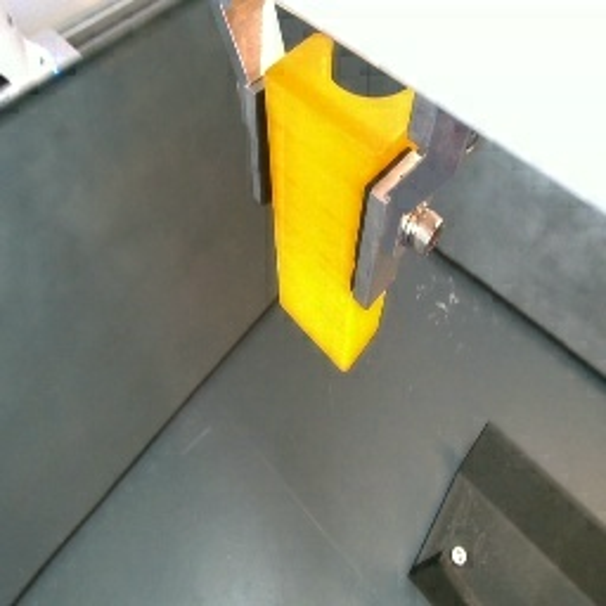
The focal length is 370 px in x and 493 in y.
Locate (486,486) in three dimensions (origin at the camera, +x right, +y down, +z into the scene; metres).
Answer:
(0.154, 0.110, 0.297)

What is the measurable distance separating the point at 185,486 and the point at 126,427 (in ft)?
0.202

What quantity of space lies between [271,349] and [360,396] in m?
0.092

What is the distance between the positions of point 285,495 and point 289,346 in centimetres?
10.6

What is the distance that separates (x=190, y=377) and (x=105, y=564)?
0.411ft

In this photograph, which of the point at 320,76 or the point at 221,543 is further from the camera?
the point at 221,543

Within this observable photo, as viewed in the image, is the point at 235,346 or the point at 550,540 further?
the point at 235,346

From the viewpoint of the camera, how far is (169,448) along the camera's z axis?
32.3 centimetres

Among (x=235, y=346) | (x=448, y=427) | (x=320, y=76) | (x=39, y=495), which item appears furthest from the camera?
(x=235, y=346)

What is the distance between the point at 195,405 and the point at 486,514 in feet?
0.837

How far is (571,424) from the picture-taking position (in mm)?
330

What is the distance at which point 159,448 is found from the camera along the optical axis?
323 mm

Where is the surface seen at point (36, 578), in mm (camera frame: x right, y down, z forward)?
(-198, 157, 281)

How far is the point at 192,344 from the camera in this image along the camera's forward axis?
33.4 cm

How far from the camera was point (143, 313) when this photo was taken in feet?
1.015

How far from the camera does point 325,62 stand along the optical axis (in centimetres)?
12.7

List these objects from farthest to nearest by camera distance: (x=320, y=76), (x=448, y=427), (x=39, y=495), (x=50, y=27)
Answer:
(x=50, y=27)
(x=448, y=427)
(x=39, y=495)
(x=320, y=76)

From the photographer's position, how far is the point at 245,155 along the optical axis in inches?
13.90

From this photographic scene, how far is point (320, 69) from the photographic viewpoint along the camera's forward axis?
125 millimetres

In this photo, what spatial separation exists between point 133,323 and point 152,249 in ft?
0.159

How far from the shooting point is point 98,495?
0.297 meters

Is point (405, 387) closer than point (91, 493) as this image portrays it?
No

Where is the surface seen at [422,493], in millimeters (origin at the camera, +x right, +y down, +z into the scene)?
(105, 117, 307)
